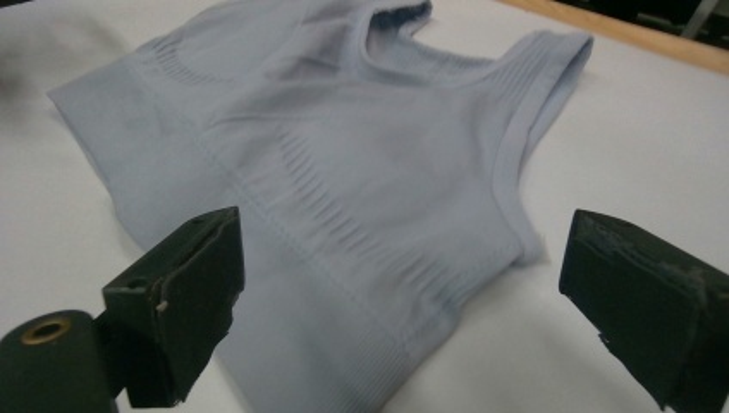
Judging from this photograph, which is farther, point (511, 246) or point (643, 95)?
point (643, 95)

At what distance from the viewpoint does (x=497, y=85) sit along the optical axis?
26.7 cm

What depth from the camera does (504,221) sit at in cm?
17.9

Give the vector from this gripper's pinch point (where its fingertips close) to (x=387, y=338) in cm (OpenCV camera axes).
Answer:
(0.1, 4.6, 3.8)

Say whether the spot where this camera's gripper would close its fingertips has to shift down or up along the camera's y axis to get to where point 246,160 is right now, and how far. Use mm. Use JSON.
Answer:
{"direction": "up", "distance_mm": 30}

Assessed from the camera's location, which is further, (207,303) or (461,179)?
(461,179)

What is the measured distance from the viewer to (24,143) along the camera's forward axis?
25.3 cm

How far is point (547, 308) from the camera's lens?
6.53 inches

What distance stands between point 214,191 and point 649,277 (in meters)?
0.176

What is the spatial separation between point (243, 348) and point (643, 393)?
15.8cm

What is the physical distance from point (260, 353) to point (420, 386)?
6.5 centimetres

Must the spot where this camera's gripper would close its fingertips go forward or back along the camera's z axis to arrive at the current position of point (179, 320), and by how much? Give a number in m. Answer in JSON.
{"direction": "back", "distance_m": 0.048}

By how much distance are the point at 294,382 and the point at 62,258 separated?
142 millimetres

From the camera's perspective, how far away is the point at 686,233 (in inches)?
7.60

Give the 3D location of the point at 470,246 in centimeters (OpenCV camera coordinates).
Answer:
(4.8, 1.8, 16.8)

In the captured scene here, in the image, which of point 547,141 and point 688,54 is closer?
point 547,141

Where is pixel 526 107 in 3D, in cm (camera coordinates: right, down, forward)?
(11.2, -6.8, 25.7)

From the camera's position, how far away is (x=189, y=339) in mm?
67

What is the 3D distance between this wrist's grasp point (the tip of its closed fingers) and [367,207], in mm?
75

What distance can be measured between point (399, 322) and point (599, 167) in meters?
0.164

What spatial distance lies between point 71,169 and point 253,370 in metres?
0.189

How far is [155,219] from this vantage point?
187mm

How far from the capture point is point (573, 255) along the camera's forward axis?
0.282ft

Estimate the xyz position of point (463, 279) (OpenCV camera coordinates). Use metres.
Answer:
(0.042, 0.031, 0.159)

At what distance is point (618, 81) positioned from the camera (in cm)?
29.2

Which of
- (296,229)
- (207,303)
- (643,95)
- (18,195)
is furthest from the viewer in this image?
(643,95)

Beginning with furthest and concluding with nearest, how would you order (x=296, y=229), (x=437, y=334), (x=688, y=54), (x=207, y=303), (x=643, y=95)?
1. (x=688, y=54)
2. (x=643, y=95)
3. (x=296, y=229)
4. (x=437, y=334)
5. (x=207, y=303)
